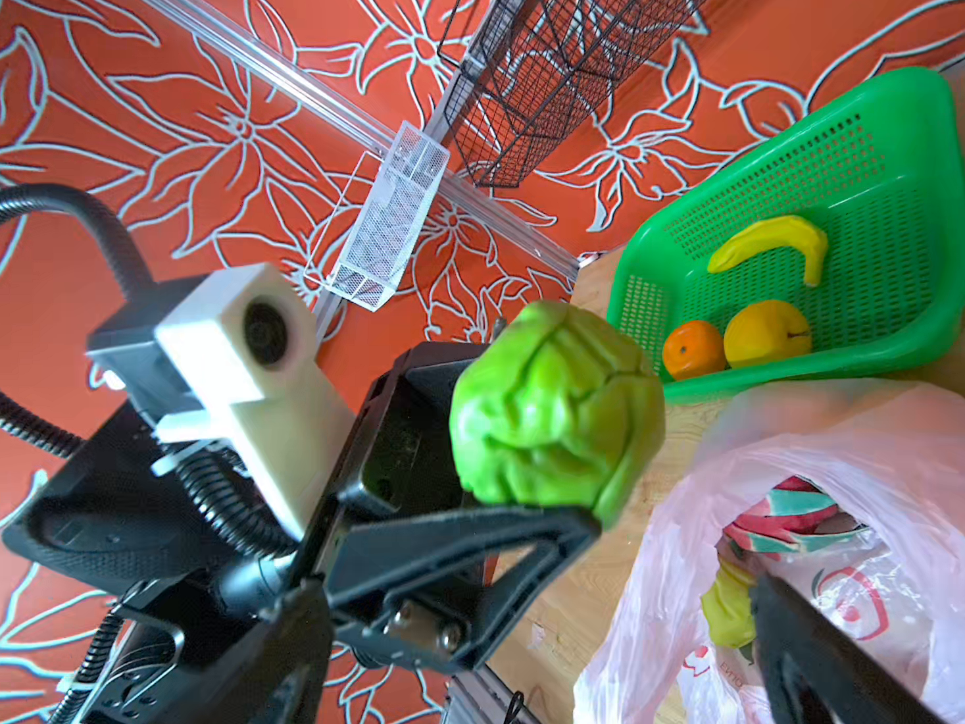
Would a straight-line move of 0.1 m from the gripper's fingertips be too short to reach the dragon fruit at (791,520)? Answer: Yep.
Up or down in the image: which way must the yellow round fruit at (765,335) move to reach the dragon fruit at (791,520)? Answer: Down.
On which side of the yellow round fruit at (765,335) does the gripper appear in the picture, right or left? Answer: Left.
